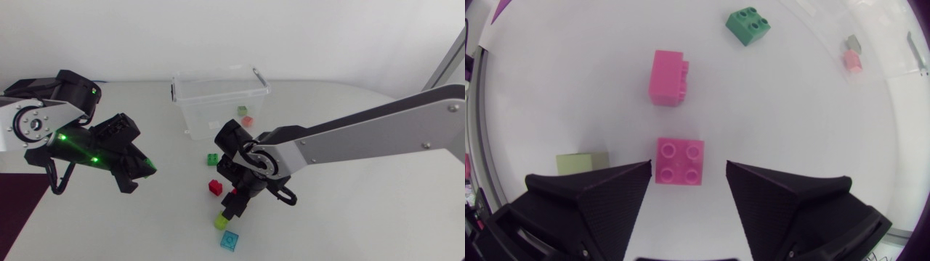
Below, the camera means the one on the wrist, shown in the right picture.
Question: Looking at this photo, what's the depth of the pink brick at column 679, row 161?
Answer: roughly 10.6cm

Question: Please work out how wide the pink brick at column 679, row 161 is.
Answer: roughly 3.1cm

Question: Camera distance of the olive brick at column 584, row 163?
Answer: roughly 8.7cm

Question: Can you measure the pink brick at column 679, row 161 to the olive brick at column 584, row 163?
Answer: roughly 6.4cm

